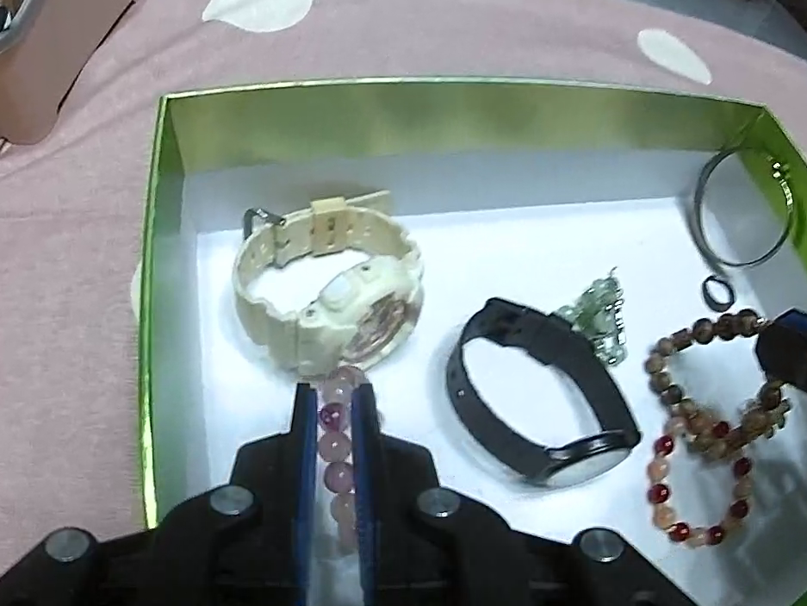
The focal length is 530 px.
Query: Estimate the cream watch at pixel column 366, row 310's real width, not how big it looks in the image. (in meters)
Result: It measures about 0.059 meters.
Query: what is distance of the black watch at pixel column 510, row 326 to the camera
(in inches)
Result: Depth: 7.2 inches.
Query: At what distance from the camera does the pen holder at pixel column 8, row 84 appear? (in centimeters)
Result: It's 20.4 centimeters away.
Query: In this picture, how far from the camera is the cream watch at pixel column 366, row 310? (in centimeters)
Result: Close to 15.3 centimeters.
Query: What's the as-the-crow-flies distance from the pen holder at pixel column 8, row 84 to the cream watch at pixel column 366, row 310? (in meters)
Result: About 0.195 meters apart.
